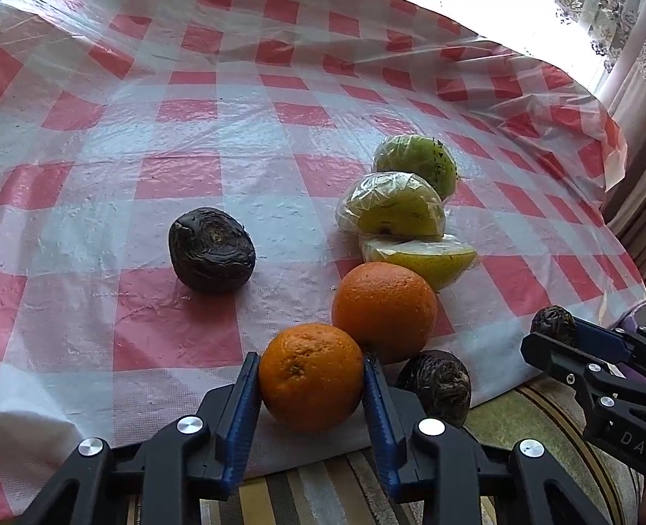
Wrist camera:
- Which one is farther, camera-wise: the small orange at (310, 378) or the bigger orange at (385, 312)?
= bigger orange
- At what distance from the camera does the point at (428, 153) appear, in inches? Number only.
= 7.8
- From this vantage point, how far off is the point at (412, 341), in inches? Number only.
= 5.0
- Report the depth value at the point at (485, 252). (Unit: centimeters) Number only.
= 23.5
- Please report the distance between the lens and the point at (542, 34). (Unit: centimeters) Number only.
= 64.8
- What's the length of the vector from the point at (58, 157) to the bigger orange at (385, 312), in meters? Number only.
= 0.259
